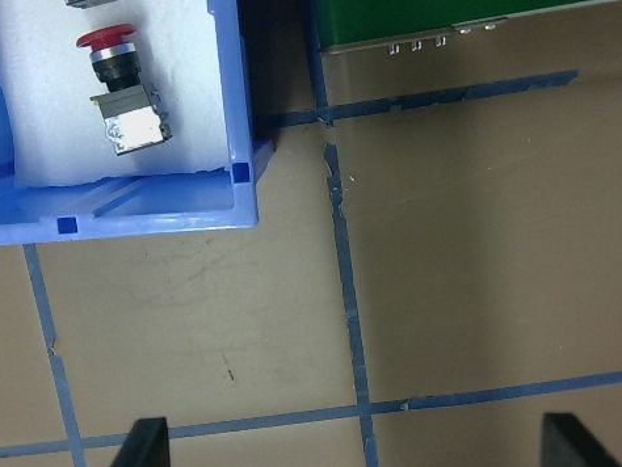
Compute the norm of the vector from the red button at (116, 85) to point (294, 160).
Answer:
The distance is about 136 mm.
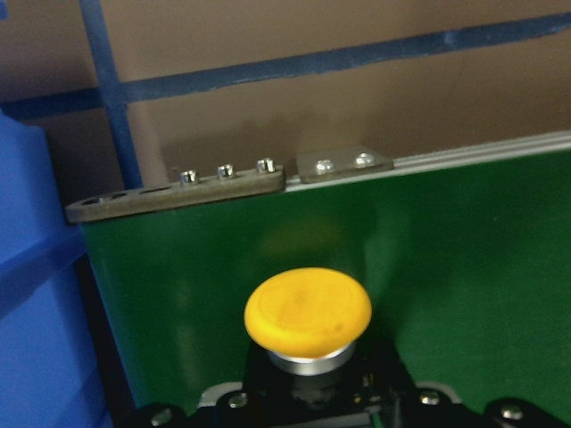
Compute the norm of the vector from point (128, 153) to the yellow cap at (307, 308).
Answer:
The distance is about 131 mm.
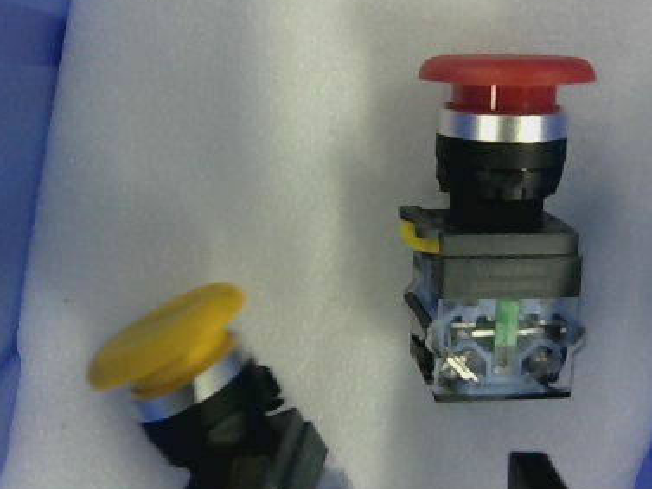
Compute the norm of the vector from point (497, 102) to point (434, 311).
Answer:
The distance is about 52 mm.
